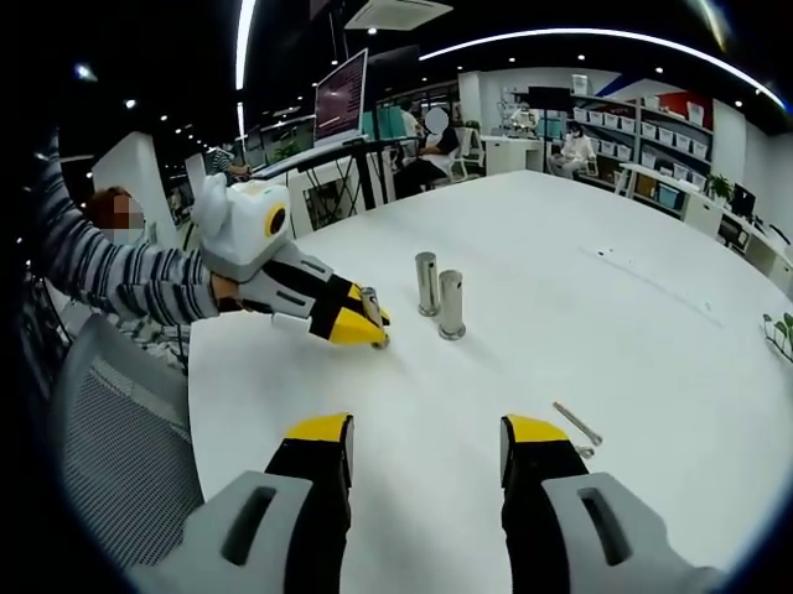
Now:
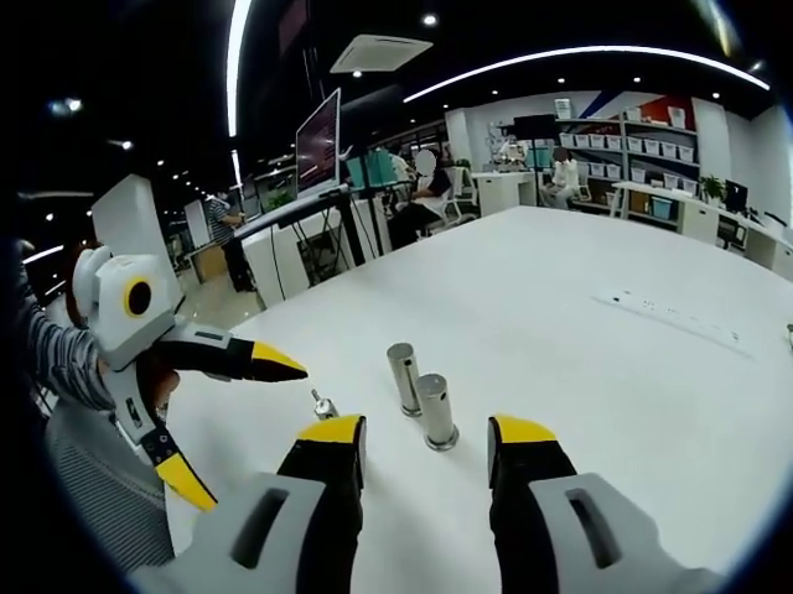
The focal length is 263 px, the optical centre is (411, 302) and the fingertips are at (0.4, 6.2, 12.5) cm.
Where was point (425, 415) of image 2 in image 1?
[440, 311]
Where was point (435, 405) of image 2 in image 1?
[451, 295]
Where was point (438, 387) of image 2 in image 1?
[455, 278]
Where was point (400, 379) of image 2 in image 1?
[423, 281]
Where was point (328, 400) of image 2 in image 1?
[371, 288]
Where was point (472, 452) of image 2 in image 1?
[476, 345]
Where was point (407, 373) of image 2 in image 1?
[428, 275]
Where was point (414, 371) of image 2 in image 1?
[434, 275]
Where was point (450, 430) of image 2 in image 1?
[459, 322]
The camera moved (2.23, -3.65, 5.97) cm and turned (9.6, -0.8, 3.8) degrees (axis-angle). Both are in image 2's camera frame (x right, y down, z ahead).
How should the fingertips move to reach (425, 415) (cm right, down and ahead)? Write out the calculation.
Match in image 1: (440, 311)
Lens distortion: too large to triangulate
Depth by eye ≈ 16.0 cm
Right of the camera ≈ 0.9 cm
Down from the camera ≈ 7.4 cm
Offset = (right, down, depth) - fingertips = (0.9, 7.4, 16.0) - (0.4, 6.2, 12.5) = (0.5, 1.2, 3.5) cm
Between the fingers? no
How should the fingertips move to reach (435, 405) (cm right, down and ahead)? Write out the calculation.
Match in image 1: (451, 295)
Lens distortion: too large to triangulate
Depth by eye ≈ 15.0 cm
Right of the camera ≈ 1.4 cm
Down from the camera ≈ 6.3 cm
Offset = (right, down, depth) - fingertips = (1.4, 6.3, 15.0) - (0.4, 6.2, 12.5) = (1.0, 0.1, 2.5) cm
Between the fingers? no
